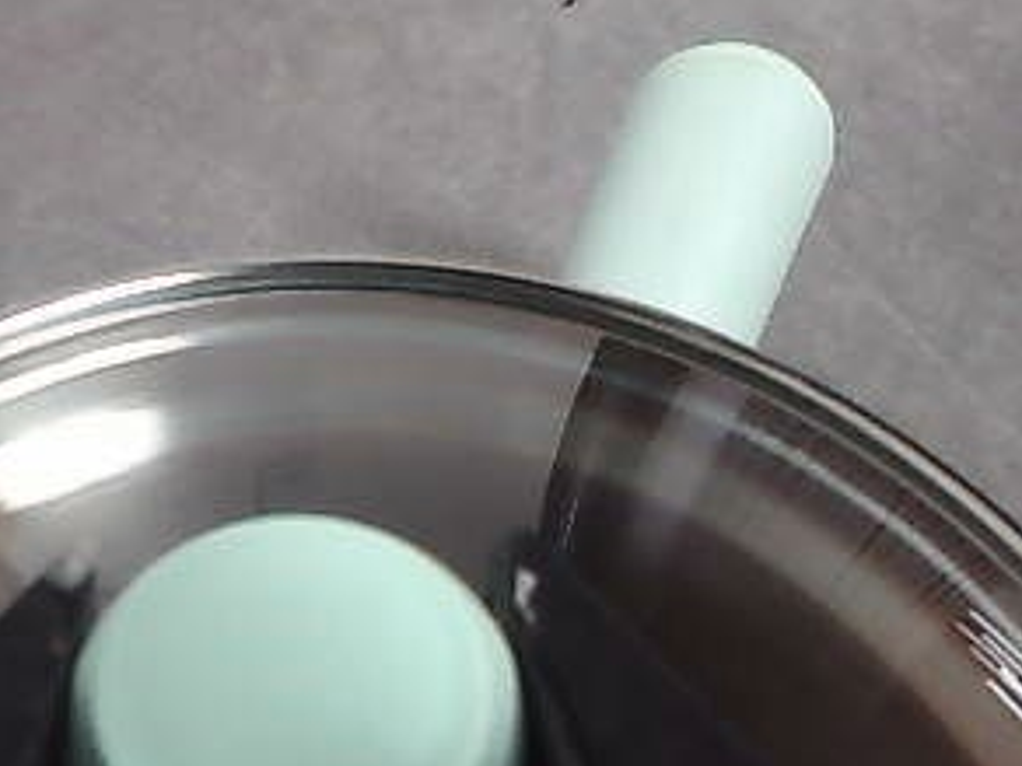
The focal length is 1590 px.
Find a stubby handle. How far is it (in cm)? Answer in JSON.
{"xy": [715, 166], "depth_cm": 22.3}
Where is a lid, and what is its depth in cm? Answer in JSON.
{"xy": [880, 634], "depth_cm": 16.7}
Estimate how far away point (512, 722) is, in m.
0.093
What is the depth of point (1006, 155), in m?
0.390
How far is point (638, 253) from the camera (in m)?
0.213
